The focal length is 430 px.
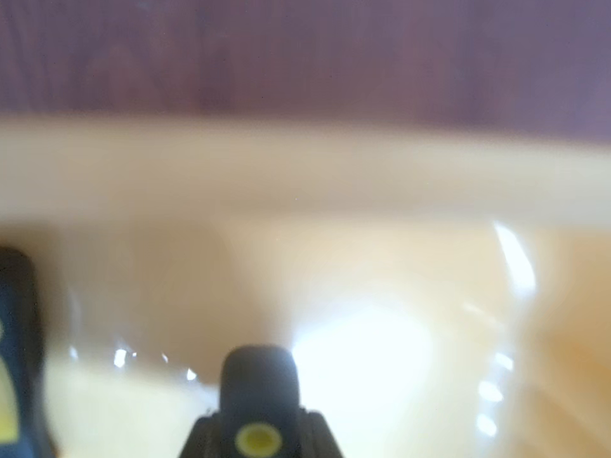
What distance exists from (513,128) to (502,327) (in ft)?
0.157

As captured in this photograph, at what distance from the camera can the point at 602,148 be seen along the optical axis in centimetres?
10.8

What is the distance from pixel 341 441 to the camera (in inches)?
4.97

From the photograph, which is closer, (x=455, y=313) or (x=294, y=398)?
(x=294, y=398)

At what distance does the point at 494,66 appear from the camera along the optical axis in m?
0.095

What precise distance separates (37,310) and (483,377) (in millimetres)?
113

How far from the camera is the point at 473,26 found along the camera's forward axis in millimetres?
91

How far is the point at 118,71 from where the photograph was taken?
3.18 inches

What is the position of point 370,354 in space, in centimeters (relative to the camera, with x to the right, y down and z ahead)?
(1.6, 3.0, 11.6)

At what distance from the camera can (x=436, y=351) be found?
119mm

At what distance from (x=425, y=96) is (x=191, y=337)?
7.4 cm

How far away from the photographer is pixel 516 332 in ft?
0.389

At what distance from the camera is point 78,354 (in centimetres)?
9.7

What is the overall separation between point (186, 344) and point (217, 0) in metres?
0.073

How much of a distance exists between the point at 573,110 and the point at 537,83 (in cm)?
1.2

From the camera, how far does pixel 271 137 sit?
0.297ft

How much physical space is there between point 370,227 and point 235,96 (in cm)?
4.2

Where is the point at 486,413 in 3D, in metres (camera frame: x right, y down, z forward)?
(0.049, 0.047, 0.129)

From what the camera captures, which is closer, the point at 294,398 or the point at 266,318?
the point at 294,398

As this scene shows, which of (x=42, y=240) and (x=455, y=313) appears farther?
(x=455, y=313)

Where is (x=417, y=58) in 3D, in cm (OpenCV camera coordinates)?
(2.4, -3.5, 9.1)
